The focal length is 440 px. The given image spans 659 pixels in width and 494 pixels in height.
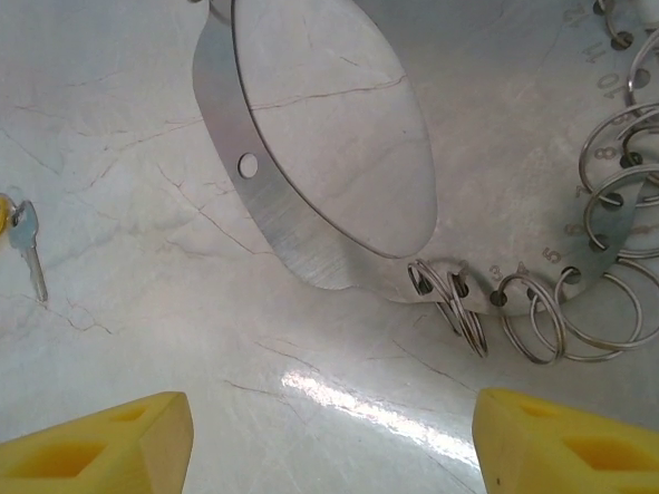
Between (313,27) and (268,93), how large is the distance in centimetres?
2.6

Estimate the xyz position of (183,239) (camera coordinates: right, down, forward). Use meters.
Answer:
(-0.057, -0.003, 0.170)

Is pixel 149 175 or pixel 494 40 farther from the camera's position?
pixel 149 175

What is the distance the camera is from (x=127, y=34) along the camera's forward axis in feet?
0.605

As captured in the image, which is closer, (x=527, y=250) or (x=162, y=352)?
(x=527, y=250)

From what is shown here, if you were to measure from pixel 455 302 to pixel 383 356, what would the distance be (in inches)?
1.08

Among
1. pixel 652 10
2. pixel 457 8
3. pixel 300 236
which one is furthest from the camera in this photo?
pixel 300 236

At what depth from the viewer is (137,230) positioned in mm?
183

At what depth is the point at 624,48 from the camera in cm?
10.2

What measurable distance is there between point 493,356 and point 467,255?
0.027 m

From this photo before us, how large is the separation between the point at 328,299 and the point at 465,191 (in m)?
0.053

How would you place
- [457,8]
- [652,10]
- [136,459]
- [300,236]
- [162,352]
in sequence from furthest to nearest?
1. [162,352]
2. [300,236]
3. [457,8]
4. [652,10]
5. [136,459]

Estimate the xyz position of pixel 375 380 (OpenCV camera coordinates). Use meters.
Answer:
(0.014, 0.040, 0.133)

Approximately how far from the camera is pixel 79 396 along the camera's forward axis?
0.203m

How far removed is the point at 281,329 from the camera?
149 mm

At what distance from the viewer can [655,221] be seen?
100 millimetres

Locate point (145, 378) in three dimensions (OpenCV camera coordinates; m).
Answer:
(-0.077, 0.055, 0.181)

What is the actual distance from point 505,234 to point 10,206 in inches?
9.70

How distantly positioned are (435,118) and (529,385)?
7.5cm

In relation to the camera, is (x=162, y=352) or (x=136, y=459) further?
(x=162, y=352)

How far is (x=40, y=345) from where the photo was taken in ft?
0.718

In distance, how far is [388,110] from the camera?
0.426 feet

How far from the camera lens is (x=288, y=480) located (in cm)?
14.8
